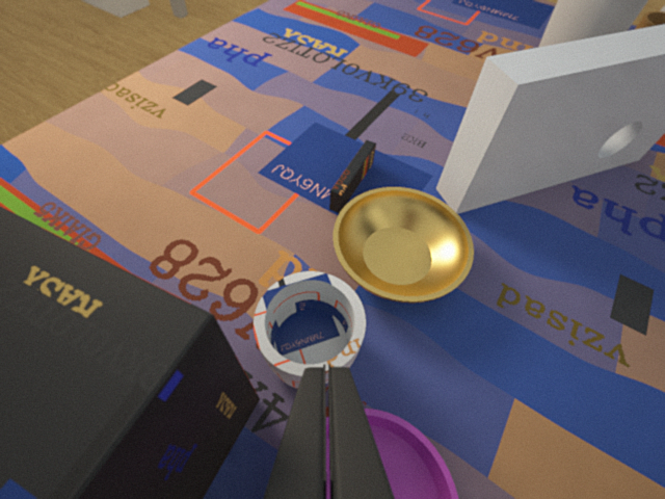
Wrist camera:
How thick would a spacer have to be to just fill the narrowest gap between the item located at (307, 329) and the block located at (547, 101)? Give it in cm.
10.9 cm
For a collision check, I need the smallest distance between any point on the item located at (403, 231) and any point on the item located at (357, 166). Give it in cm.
0.9 cm
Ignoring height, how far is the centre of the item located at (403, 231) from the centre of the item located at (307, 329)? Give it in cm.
7.7 cm
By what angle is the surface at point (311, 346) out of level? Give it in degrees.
0 deg
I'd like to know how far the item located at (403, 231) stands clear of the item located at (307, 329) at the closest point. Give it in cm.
1.2 cm
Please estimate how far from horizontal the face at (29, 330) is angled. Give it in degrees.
0 deg
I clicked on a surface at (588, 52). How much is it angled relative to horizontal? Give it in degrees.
0 deg
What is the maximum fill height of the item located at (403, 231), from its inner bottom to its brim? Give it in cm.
1.7 cm
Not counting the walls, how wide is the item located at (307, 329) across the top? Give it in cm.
4.0 cm
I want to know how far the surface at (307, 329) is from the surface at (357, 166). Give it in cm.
11.4 cm
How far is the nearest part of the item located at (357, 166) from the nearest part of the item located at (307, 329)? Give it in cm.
6.8 cm
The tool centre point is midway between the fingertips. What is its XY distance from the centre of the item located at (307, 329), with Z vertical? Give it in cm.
3.1 cm
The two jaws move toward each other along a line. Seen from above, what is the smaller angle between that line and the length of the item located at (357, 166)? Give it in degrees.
62 deg
